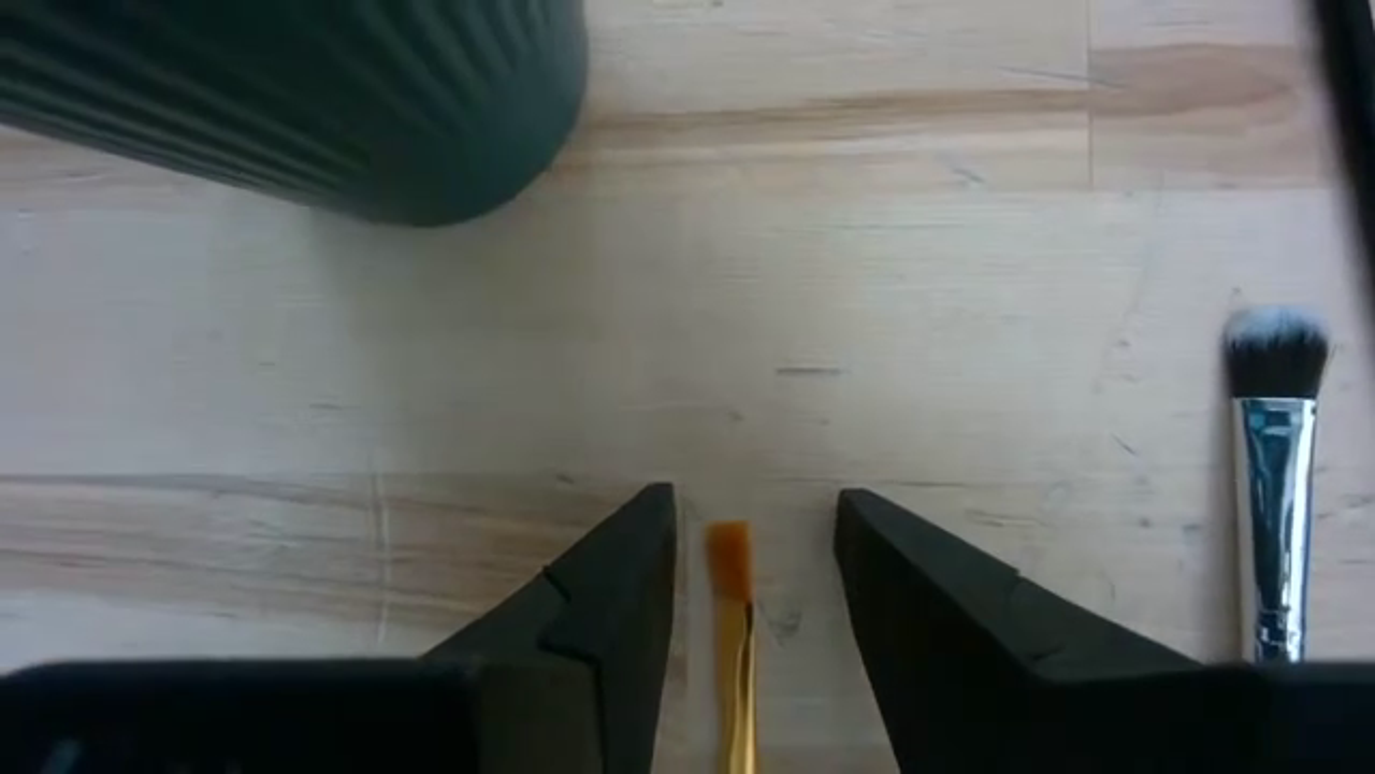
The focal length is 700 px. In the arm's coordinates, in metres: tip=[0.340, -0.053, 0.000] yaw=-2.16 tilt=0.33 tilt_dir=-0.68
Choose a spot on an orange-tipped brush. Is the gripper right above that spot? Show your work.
Orange-tipped brush: pixel (733, 624)
Going straight down, the gripper lands at: (758, 515)
Offset right in the image ≈ -0.005 m
Offset up in the image ≈ -0.016 m
Image right, in the arm's axes = (cos(yaw), sin(yaw)) = (cos(-2.16), sin(-2.16)) = (-0.556, -0.831)
Image up, in the arm's axes = (-sin(yaw), cos(yaw)) = (0.831, -0.556)
Move = offset right × image right + offset up × image up = -0.005 × (-0.556, -0.831) + (-0.016) × (0.831, -0.556) = (-0.011, 0.013) m
Target = tip + move = (0.340, -0.053) + (-0.011, 0.013) = (0.329, -0.040) m
Length of the move = √((-0.011)² + 0.013²) = 0.017 m
Lined up (within 0.02 m)? 0.017 < 0.02, so yes
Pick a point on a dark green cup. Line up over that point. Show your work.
Dark green cup: pixel (301, 97)
Going straight down, the gripper lands at: (758, 515)
Offset right in the image ≈ -0.046 m
Offset up in the image ≈ 0.047 m
Image right, in the arm's axes = (cos(yaw), sin(yaw)) = (cos(-2.16), sin(-2.16)) = (-0.556, -0.831)
Image up, in the arm's axes = (-sin(yaw), cos(yaw)) = (0.831, -0.556)
Move = offset right × image right + offset up × image up = -0.046 × (-0.556, -0.831) + 0.047 × (0.831, -0.556) = (0.065, 0.012) m
Target = tip + move = (0.340, -0.053) + (0.065, 0.012) = (0.405, -0.041) m
Length of the move = √(0.065² + 0.012²) = 0.066 m
Lined up before the move (within 0.02 m)? 0.066 ≥ 0.02, so no
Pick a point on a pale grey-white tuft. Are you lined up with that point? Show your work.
Pale grey-white tuft: pixel (1277, 332)
Going straight down, the gripper lands at: (758, 515)
Offset right in the image ≈ 0.076 m
Offset up in the image ≈ 0.028 m
Image right, in the arm's axes = (cos(yaw), sin(yaw)) = (cos(-2.16), sin(-2.16)) = (-0.556, -0.831)
Image up, in the arm's axes = (-sin(yaw), cos(yaw)) = (0.831, -0.556)
Move = offset right × image right + offset up × image up = 0.076 × (-0.556, -0.831) + 0.028 × (0.831, -0.556) = (-0.019, -0.079) m
Target = tip + move = (0.340, -0.053) + (-0.019, -0.079) = (0.321, -0.132) m
Length of the move = √((-0.019)² + (-0.079)²) = 0.081 m
Lined up (within 0.02 m)? 0.081 ≥ 0.02, so no
